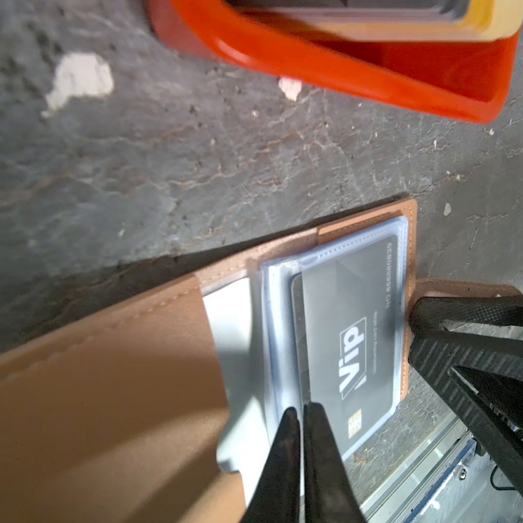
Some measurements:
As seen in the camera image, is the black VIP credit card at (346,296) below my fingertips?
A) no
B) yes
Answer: A)
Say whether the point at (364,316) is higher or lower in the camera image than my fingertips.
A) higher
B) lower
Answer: A)
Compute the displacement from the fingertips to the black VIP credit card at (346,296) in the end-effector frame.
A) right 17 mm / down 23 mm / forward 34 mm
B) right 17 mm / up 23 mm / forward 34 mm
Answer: B)
